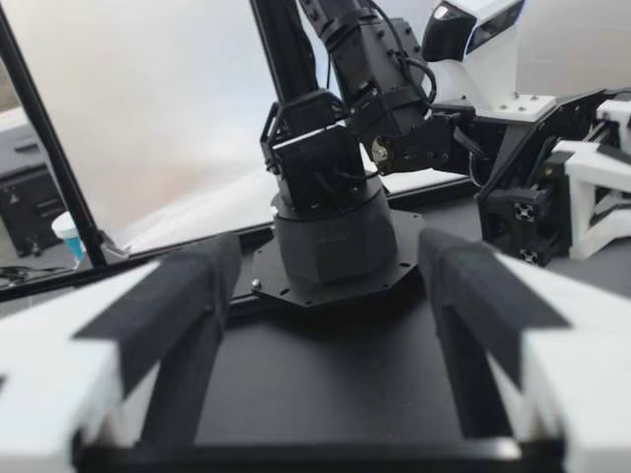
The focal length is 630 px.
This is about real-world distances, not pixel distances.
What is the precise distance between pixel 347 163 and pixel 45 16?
1.356 feet

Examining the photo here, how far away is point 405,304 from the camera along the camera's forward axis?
642mm

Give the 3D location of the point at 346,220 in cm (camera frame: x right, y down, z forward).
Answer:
(3.3, -2.5, 61.9)

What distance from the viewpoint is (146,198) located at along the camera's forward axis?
86.1 cm

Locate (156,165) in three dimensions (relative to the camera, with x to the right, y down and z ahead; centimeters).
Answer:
(-21.0, -10.9, 84.6)

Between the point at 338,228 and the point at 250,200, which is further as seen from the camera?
the point at 250,200

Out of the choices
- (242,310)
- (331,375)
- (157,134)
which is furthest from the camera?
(157,134)

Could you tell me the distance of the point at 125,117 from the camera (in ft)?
2.648

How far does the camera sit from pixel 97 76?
775 millimetres

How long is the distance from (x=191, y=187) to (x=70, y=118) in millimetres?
180

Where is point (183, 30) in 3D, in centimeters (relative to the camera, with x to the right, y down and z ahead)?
(-16.1, -27.1, 78.7)

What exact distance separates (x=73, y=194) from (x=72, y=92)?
12.8 cm

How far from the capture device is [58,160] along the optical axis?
779mm

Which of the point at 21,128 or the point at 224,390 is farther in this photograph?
the point at 21,128

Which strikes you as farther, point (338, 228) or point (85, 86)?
point (85, 86)

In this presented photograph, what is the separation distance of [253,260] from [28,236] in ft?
8.909

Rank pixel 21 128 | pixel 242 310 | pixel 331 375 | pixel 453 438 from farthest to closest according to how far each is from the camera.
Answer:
pixel 21 128 > pixel 242 310 > pixel 331 375 > pixel 453 438

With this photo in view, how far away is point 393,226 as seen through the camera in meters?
0.729

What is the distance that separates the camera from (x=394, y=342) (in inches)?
23.13

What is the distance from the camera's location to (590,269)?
2.053 ft

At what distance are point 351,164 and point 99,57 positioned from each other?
0.373 m

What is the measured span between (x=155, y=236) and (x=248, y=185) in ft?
0.501

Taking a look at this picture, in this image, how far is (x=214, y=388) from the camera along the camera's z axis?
58.5 centimetres
